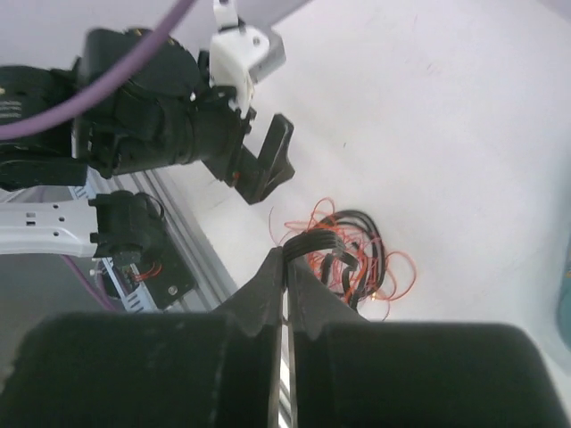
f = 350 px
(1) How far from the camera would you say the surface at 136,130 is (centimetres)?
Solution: 25.4 centimetres or so.
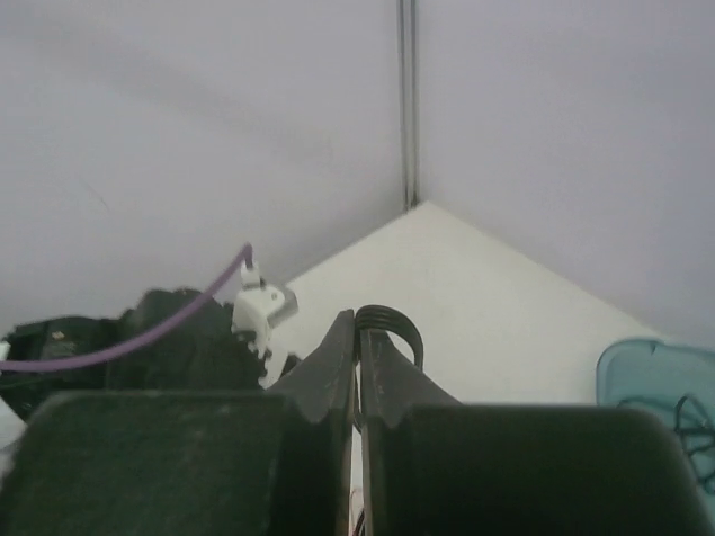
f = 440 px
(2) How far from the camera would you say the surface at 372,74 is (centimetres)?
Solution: 84.2 centimetres or so.
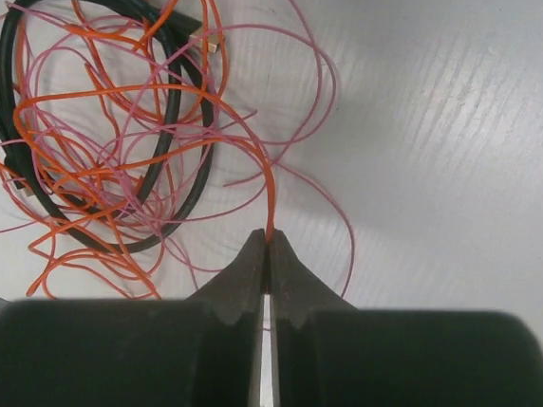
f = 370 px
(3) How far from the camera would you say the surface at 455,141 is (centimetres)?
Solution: 15.6 centimetres or so.
